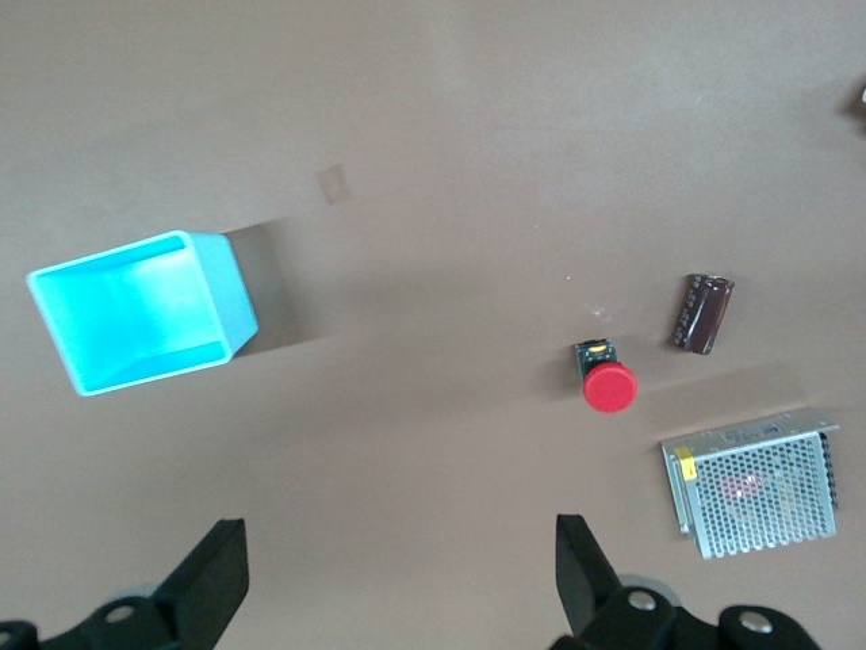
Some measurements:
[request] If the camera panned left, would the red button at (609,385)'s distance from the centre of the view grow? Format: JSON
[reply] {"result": "yes"}
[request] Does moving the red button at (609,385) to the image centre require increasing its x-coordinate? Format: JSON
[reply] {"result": "no"}
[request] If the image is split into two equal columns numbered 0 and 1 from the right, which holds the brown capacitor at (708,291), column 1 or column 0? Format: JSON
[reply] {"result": "column 0"}
